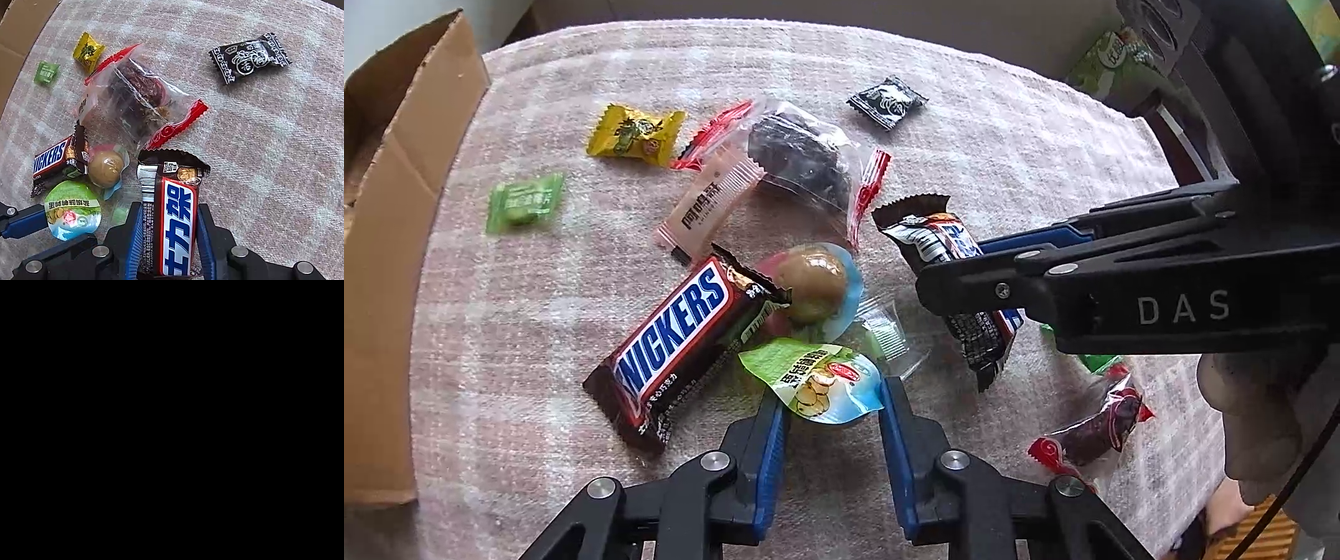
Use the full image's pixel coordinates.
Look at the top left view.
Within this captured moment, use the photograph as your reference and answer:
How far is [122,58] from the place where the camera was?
0.153 metres

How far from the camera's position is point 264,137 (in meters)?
0.129

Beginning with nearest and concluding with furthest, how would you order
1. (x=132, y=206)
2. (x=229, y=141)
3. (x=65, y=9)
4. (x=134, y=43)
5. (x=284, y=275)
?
(x=284, y=275) < (x=132, y=206) < (x=229, y=141) < (x=134, y=43) < (x=65, y=9)

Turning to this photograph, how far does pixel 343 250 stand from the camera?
9.7cm

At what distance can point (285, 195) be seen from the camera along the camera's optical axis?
0.118 meters

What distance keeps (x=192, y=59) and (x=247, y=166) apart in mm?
84

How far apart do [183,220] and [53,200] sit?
0.090 meters

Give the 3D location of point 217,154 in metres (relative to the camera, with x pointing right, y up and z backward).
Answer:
(0.029, -0.009, -0.136)

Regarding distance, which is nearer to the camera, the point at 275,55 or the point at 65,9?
the point at 275,55

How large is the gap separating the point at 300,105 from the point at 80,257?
0.145m

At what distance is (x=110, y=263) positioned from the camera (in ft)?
0.234

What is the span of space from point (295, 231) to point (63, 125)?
0.650 feet

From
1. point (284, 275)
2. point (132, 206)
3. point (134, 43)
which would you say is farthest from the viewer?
point (134, 43)

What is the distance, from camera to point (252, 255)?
74 millimetres

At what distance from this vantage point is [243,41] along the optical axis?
5.63 inches

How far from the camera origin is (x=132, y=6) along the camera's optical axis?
183mm

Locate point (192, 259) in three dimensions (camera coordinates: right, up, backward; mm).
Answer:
(11, -63, -106)

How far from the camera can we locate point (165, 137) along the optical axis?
0.143 m

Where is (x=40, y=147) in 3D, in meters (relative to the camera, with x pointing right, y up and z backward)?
(-0.127, -0.006, -0.187)

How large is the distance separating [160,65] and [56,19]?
18.1 cm

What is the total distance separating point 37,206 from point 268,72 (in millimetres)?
187

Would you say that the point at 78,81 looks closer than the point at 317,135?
No
